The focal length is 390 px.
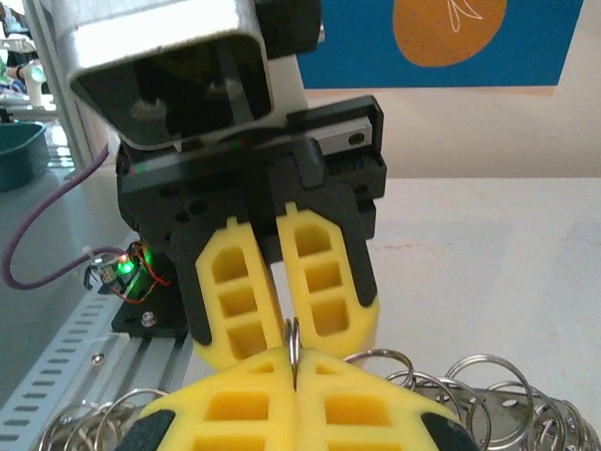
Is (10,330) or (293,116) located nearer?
(293,116)

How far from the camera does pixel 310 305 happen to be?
0.381 ft

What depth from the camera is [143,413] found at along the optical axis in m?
0.063

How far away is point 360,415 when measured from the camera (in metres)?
0.073

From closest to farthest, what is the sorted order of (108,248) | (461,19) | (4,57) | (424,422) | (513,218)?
1. (424,422)
2. (108,248)
3. (513,218)
4. (461,19)
5. (4,57)

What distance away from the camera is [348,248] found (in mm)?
121

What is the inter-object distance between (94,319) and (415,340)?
294 millimetres

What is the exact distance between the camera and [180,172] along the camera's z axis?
0.129 metres

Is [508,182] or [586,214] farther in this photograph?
[508,182]

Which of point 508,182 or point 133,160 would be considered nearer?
point 133,160

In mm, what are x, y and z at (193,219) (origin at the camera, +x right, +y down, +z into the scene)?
(-35, -2, 128)

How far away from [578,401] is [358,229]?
0.278 metres

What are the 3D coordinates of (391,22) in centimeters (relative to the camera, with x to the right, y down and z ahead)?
(13.3, -29.8, 57.5)

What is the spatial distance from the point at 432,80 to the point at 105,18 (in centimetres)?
62.2

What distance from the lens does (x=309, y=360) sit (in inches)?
3.25

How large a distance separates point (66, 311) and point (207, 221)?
1.067 ft

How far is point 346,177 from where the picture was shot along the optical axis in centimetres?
15.5

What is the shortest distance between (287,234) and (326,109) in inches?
2.07

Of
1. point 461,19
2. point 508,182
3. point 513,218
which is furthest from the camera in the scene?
point 508,182

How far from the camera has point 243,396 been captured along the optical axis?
72 mm

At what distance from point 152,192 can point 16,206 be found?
56.8cm

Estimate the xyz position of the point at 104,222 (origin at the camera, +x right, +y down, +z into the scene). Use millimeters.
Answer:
(-263, -4, 518)

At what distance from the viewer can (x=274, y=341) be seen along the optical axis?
0.115 meters
